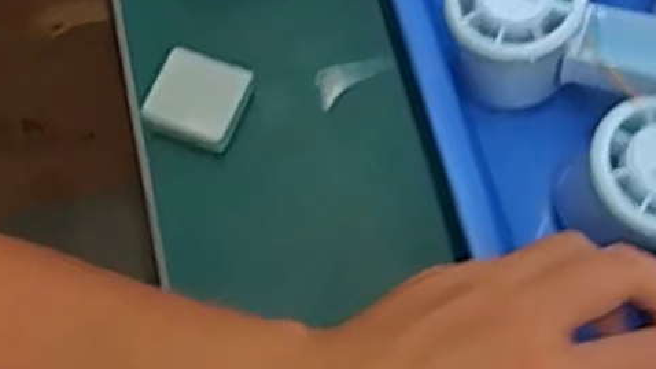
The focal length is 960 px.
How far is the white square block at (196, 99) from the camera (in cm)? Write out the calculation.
Endpoints: (152, 82), (242, 114)
Physical size: about 4.4 cm
Apparent size = sqrt((242 - 152)^2 + (114 - 82)^2) = 96 px
Depth = focal length * physical size / apparent size = 960 * 4.4 / 96 = 44.0 cm
